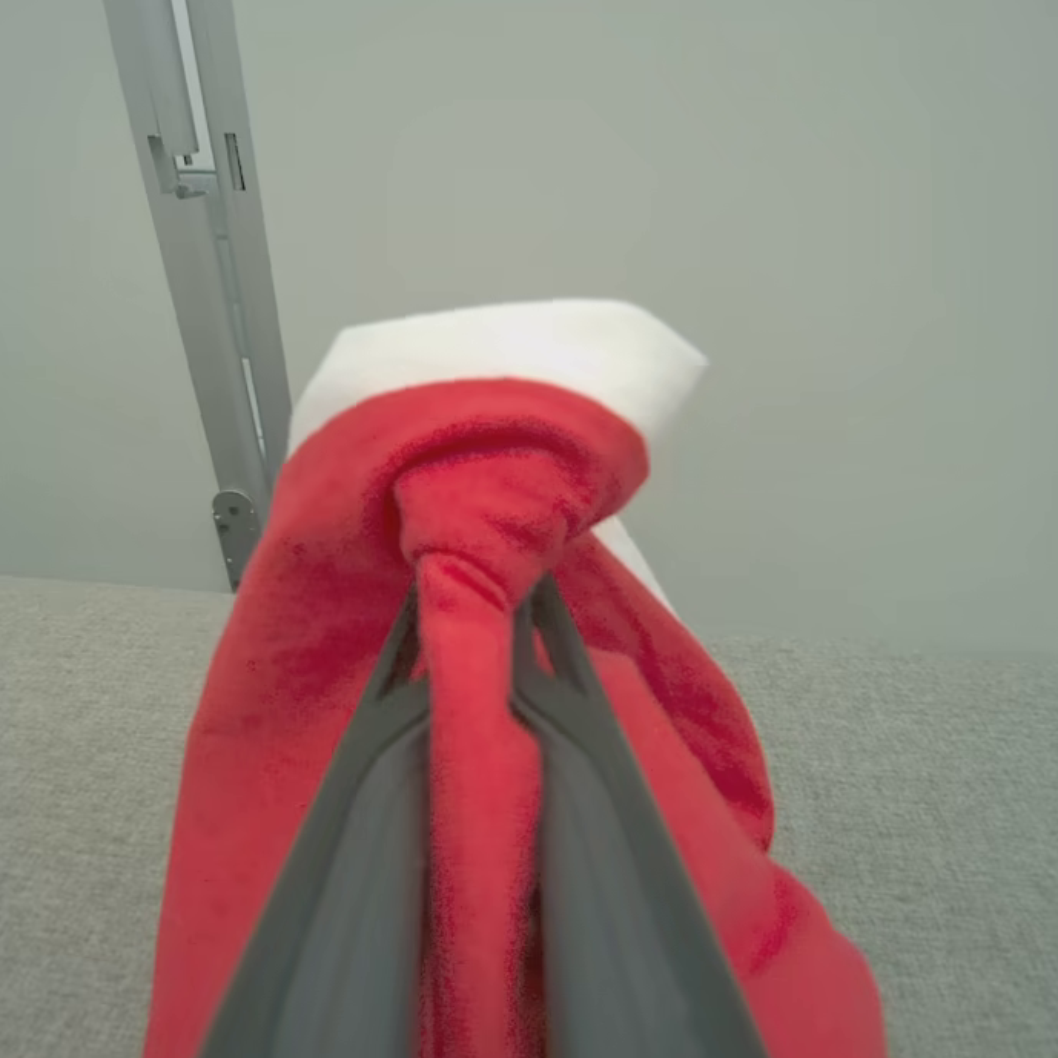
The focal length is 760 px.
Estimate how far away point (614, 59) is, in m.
0.449
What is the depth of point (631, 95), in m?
0.459
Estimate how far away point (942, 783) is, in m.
0.237
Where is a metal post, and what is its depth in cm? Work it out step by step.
Pixel: (209, 264)
Edges: (167, 280), (269, 258)
Size in pixels = √((269 − 167)² + (280 − 258)²) = 104 px
Physical size ≈ 7.8 cm
Depth = focal length × physical size / size in pixels = 760 × 7.8 / 104 = 57.0 cm
